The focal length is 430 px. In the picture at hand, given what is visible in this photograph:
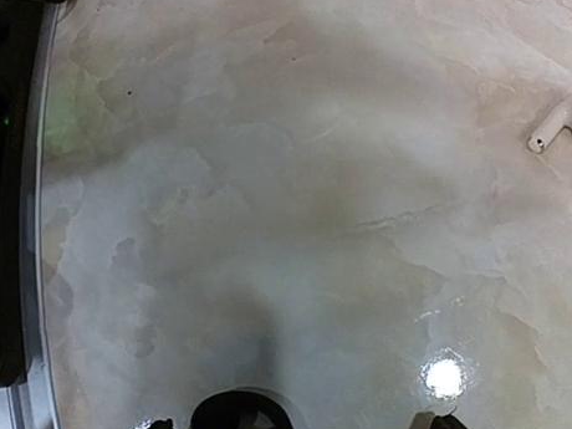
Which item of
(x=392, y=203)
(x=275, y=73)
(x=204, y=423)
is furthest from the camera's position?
(x=275, y=73)

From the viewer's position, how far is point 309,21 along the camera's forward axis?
14.8 centimetres

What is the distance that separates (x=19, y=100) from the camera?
0.463ft

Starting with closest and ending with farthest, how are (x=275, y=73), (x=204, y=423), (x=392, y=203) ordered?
(x=204, y=423) < (x=392, y=203) < (x=275, y=73)

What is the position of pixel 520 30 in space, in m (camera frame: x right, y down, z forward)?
(0.092, -0.073, 0.139)

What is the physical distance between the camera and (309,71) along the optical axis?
13.9 centimetres

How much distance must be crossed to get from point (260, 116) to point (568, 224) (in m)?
0.103

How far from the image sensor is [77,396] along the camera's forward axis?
0.349ft

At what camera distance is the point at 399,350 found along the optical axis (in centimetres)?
10.3

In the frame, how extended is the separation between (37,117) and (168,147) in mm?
64

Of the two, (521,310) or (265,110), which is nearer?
(521,310)

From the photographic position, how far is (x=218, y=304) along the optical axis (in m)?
0.113

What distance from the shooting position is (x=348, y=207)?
0.391 feet

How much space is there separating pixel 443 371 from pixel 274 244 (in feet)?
0.188

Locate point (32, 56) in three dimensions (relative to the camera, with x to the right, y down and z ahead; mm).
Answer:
(-113, -71, 157)

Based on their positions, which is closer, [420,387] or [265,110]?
[420,387]

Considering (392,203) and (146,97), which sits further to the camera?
(146,97)

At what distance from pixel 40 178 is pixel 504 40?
0.179m

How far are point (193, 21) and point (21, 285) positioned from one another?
11.7 centimetres

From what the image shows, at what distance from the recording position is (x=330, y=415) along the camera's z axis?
0.099m

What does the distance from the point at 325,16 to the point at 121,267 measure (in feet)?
0.375

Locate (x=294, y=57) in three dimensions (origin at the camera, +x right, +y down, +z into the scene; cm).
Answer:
(0.3, -5.5, 14.2)

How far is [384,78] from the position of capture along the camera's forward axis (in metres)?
0.135
